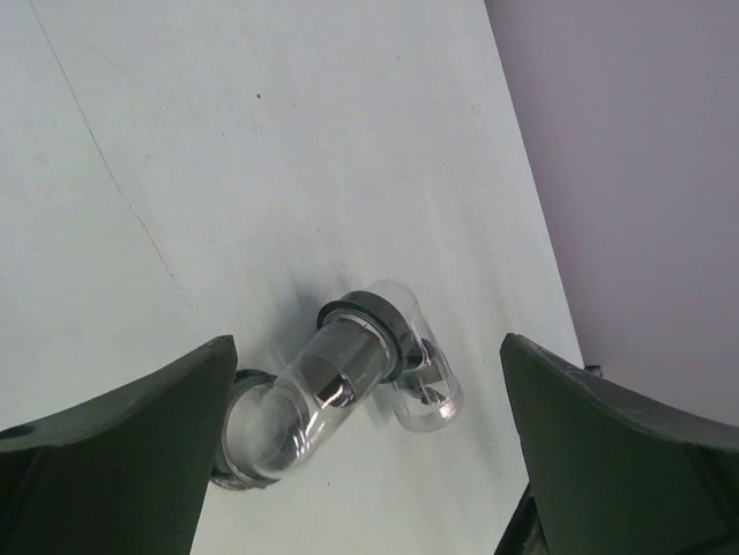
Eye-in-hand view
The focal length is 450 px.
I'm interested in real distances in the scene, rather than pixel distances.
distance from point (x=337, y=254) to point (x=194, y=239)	11.9 centimeters
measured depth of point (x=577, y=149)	74.5 centimeters
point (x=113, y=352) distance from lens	21.2 centimeters
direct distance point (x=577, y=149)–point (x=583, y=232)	14.2 centimeters
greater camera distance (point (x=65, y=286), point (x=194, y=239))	point (x=194, y=239)
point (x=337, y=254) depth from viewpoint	34.9 centimeters
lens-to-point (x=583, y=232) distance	78.2 centimeters
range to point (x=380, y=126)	42.6 centimeters
